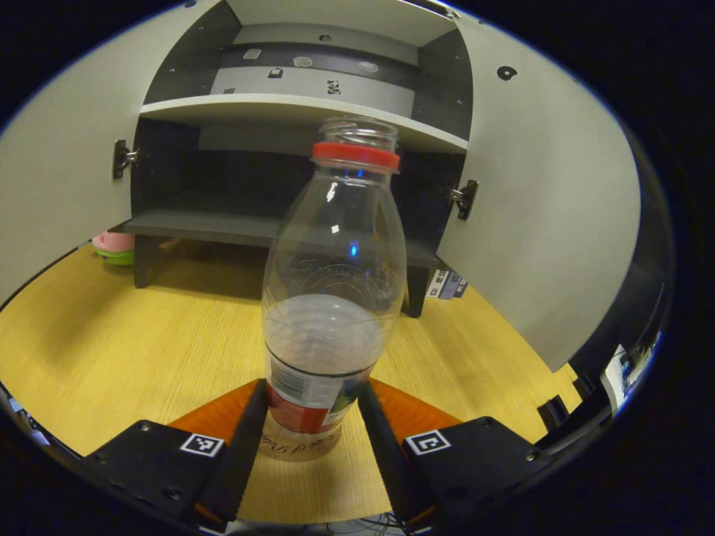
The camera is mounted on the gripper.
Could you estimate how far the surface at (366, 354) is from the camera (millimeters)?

Approx. 89 mm.

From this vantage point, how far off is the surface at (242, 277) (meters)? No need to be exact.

Approx. 0.37 m.

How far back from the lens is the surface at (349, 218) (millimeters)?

Approx. 74 mm.

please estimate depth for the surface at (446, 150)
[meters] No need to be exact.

Approx. 0.31 m.

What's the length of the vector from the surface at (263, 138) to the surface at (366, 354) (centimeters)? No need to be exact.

Approx. 51 cm.

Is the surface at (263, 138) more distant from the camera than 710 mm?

No.

